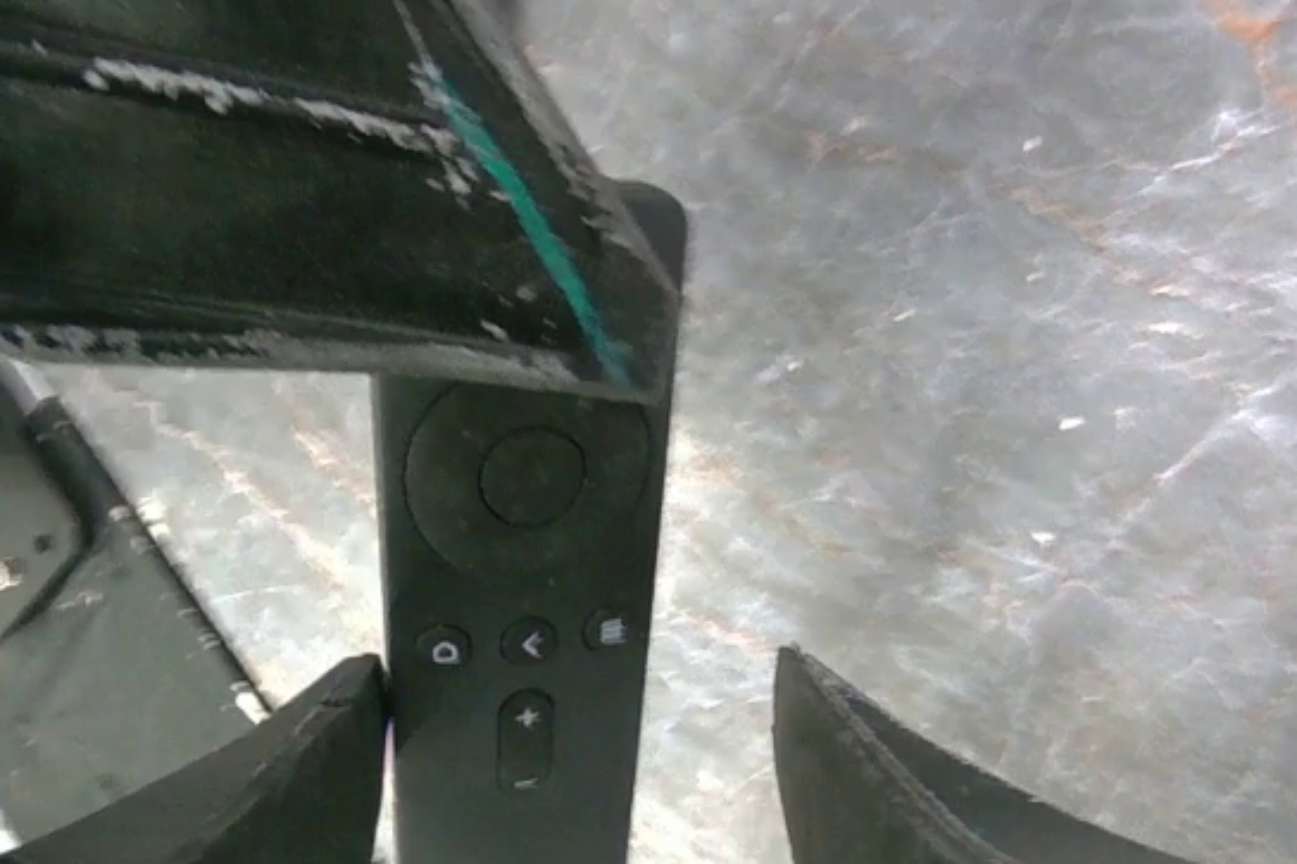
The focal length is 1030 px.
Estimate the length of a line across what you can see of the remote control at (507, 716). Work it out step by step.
True span ≈ 3.6 cm
Edge pixels: (393, 716), (641, 716)
Span in pixels = 641 − 393 = 248 px
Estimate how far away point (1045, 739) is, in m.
0.235
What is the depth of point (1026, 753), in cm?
23.6
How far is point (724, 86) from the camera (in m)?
0.253
